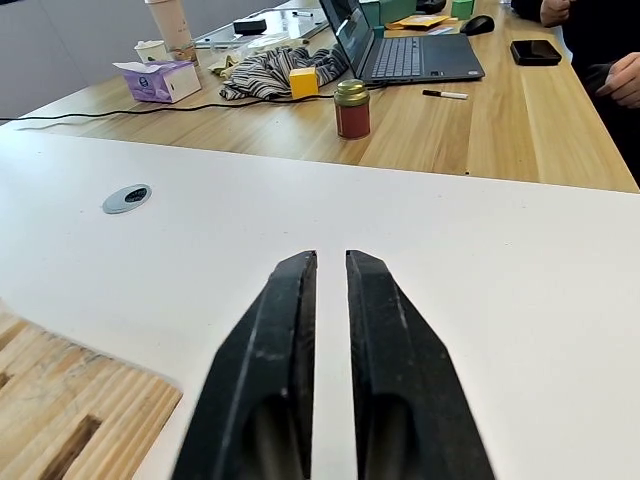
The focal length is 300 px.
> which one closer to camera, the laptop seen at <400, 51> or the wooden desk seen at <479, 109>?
wooden desk
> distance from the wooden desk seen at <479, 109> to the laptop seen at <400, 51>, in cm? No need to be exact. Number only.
35
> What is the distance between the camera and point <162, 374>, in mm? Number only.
220
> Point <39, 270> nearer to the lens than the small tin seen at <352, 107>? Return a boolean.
True
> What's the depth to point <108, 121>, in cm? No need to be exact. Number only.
65
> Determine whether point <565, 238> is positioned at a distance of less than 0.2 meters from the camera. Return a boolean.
False
